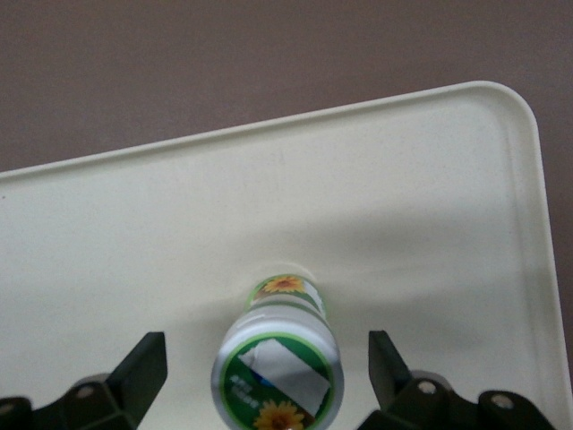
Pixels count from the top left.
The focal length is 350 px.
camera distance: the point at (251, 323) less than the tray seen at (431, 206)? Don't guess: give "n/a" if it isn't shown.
Yep.

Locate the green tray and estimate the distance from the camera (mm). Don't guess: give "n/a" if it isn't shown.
n/a

